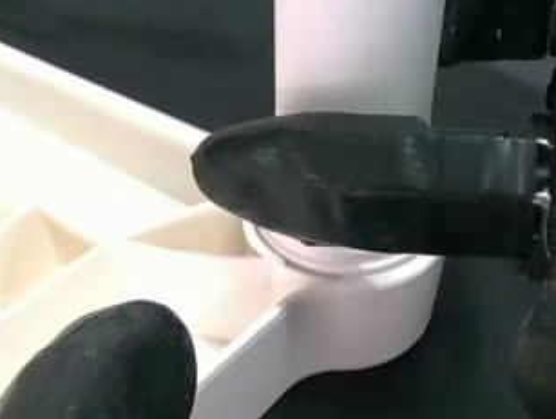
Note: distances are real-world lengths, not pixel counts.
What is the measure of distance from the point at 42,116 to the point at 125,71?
5.5 centimetres

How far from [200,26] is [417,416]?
0.663 feet

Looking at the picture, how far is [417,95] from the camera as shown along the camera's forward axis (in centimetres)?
15.2

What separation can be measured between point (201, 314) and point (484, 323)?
7.7 cm

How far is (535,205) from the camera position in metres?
0.128

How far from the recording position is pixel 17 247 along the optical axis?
185 millimetres

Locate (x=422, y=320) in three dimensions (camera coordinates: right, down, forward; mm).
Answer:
(37, 28, 183)

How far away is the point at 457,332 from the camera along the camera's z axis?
0.632ft

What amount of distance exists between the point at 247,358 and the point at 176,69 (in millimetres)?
164

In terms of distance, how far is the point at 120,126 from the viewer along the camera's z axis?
0.743 ft

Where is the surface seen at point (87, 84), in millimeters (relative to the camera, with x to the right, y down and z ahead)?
(-59, -39, 236)

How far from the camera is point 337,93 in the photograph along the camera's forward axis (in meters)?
0.149

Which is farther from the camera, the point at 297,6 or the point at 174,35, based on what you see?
the point at 174,35

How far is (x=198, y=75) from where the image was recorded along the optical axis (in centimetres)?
28.7

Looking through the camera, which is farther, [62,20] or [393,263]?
[62,20]

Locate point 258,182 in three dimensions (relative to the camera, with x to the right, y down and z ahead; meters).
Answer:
(-0.004, -0.005, 0.144)

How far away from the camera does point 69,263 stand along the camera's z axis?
174 mm

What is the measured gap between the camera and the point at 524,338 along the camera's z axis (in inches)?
3.82

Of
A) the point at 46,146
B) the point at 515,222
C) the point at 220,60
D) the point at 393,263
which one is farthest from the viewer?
the point at 220,60

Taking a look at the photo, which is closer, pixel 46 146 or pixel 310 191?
pixel 310 191

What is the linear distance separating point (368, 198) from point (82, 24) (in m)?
0.229

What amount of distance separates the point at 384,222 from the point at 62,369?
7.5 cm

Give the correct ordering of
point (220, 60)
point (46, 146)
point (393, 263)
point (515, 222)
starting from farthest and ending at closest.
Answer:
point (220, 60) > point (46, 146) > point (393, 263) > point (515, 222)
